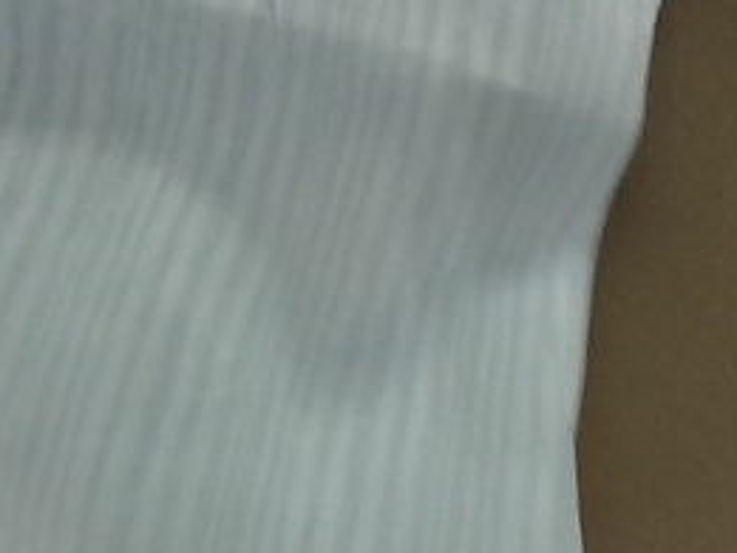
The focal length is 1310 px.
Query: I'd like the distance from the camera to point (409, 333).
[A] 23.9 centimetres [B] 41.6 centimetres [C] 13.7 centimetres
Result: A
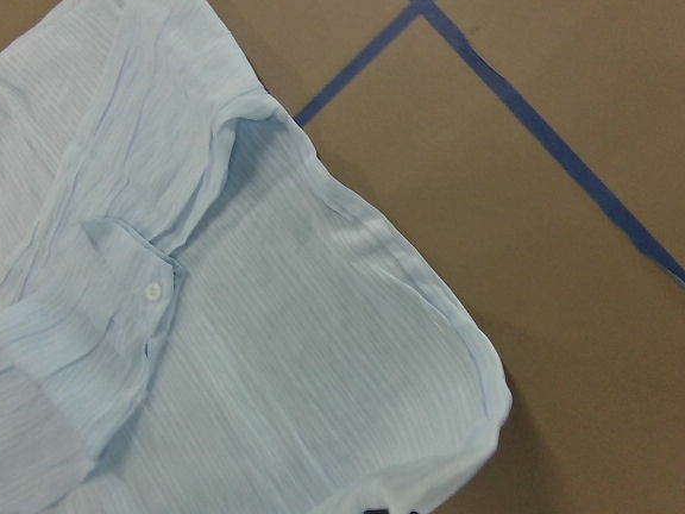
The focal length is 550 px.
Query: I'd like the distance from the camera to point (630, 173).
[A] 79.7 centimetres [B] 133.1 centimetres [C] 28.6 centimetres [D] 47.7 centimetres
Result: C
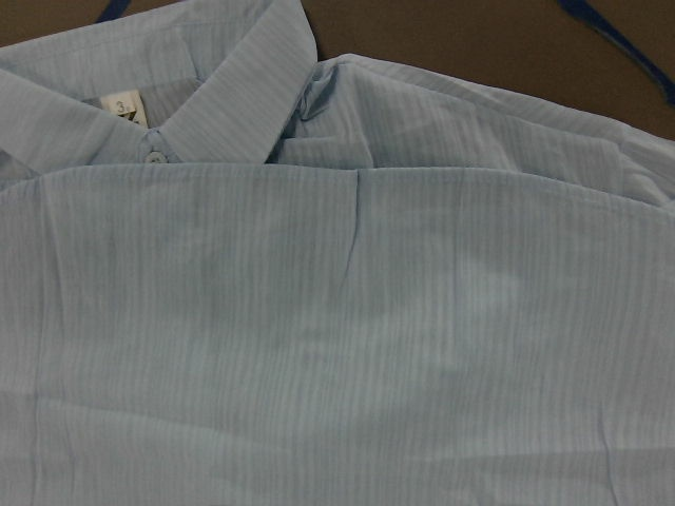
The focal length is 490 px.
Query: I'd like the distance from the camera to point (343, 387).
[A] 27.8 centimetres [B] 10.6 centimetres [C] 6.6 centimetres [D] 17.2 centimetres
Result: A
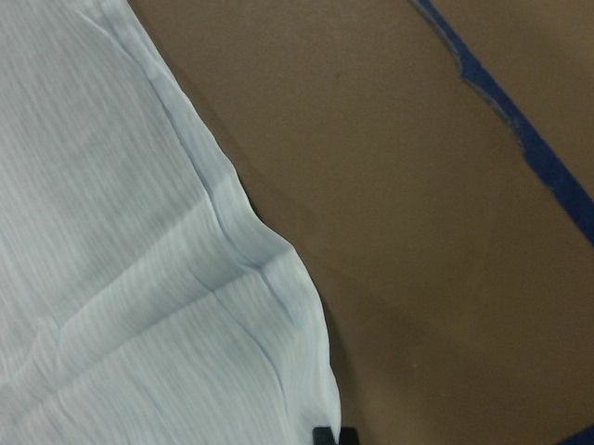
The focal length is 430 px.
Query: I'd like the distance from the camera to point (111, 120).
[A] 3.1 centimetres [B] 6.0 centimetres [C] 11.5 centimetres [D] 21.9 centimetres
Result: D
